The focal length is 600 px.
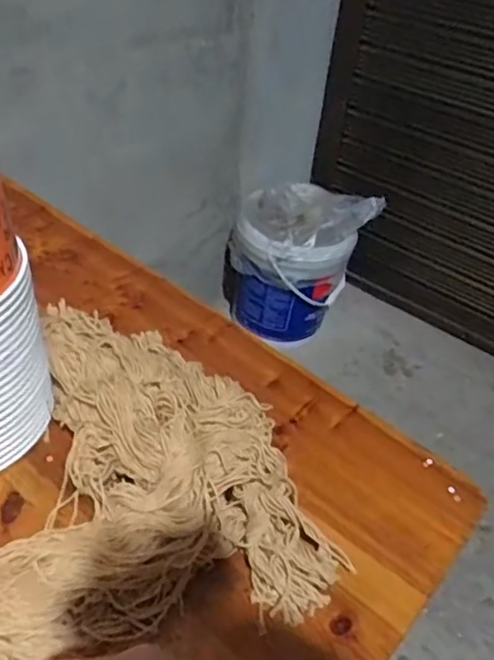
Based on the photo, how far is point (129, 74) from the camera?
1148 millimetres

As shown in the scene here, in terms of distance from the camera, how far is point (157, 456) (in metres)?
0.468

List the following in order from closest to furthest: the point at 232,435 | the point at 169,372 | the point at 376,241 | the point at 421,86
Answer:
the point at 232,435 → the point at 169,372 → the point at 421,86 → the point at 376,241

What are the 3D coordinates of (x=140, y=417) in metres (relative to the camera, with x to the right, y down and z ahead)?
(-0.086, 0.070, 0.491)

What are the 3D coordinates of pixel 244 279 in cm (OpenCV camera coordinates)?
(-0.5, -13.3, 155.8)

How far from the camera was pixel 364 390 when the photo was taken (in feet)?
5.214

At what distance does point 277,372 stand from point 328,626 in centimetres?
25.1

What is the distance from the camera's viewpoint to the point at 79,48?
1045mm

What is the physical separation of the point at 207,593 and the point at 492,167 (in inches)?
57.60

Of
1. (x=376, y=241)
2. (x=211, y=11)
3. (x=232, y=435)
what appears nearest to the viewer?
(x=232, y=435)

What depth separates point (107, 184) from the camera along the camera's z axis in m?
1.237

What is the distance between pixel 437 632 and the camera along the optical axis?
1.122 metres

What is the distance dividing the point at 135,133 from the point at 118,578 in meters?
1.016

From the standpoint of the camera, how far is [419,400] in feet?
5.222

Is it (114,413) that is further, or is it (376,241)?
(376,241)

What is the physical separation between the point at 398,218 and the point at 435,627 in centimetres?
112.3

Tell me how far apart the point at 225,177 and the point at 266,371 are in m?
1.013

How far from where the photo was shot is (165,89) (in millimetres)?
1237

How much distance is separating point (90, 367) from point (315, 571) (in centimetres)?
25.7

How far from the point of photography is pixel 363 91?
164.1 centimetres

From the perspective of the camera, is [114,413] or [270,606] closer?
[270,606]

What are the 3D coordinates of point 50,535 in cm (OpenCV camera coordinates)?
(-14.3, 14.9, 44.9)
